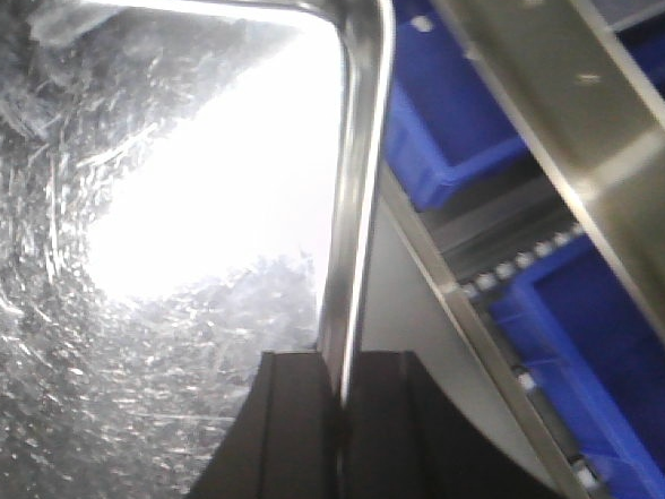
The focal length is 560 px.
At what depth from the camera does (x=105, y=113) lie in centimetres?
16.1

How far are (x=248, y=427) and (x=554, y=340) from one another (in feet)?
2.439

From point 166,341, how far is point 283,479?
0.300 feet

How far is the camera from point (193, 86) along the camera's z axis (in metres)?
0.161

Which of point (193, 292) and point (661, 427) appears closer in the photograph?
point (193, 292)

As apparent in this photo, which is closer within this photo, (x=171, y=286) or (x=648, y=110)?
(x=171, y=286)

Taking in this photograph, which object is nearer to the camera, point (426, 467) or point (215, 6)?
point (426, 467)

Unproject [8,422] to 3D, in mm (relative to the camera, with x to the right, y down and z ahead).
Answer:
(-95, 51, 166)

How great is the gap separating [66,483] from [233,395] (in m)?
0.056

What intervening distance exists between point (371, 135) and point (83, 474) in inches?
4.97

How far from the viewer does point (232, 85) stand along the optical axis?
16.3 cm

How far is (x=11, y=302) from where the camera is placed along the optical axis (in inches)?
6.53

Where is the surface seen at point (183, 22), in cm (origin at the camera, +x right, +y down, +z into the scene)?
(-4.3, -6.6, 16.3)

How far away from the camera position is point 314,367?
0.348 ft

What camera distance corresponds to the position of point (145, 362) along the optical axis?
0.158 metres

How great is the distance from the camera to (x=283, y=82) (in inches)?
6.22

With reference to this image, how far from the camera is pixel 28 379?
0.166 metres

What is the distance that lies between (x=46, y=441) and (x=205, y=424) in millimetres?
50

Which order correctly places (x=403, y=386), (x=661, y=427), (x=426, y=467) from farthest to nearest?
(x=661, y=427)
(x=403, y=386)
(x=426, y=467)

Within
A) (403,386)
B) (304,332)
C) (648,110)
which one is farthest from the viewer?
(648,110)

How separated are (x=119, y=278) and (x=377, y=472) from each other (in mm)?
111

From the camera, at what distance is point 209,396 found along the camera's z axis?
15.8 centimetres

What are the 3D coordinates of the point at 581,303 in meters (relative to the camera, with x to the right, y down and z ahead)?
(0.366, 0.080, 0.828)
